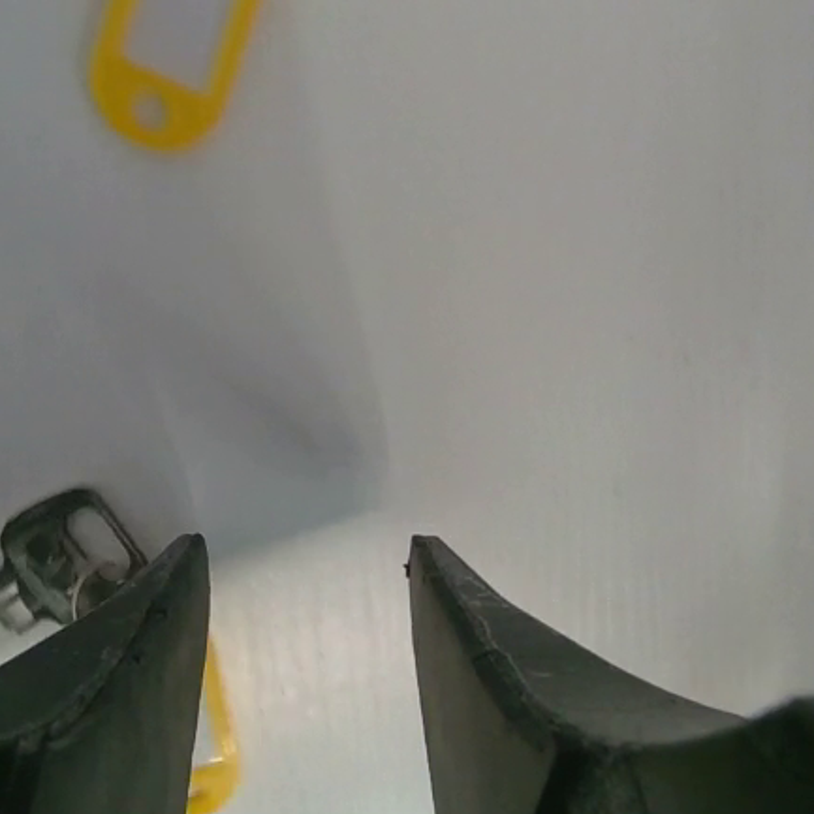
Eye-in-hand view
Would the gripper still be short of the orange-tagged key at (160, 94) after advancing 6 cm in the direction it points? No
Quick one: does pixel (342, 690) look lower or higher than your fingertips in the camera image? Lower
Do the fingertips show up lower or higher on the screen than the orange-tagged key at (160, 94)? Lower
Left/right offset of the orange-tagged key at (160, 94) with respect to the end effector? Left: 2.4 cm
